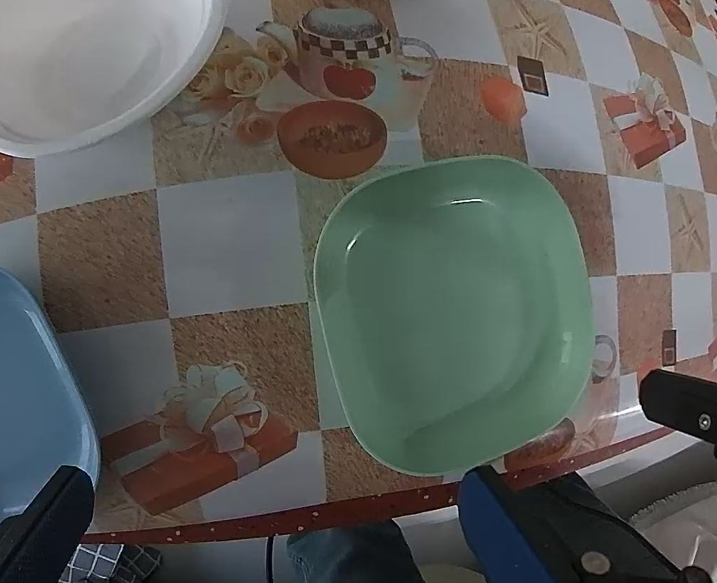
How far is the point at <114, 70> from where the picture was taken? -> Around 20.1 centimetres
As seen in the photo, which lies farther from the camera: the point at <551, 170> or the point at <344, 410>? -> The point at <551, 170>
distance from camera to the point at <391, 250>? -> Around 24.7 centimetres
Is the point at <125, 24> less than 40 centimetres out from the lens? (yes/no) -> Yes
Length of the straight line joining the point at <391, 250> and the point at <344, 401>? -> Around 8.7 centimetres
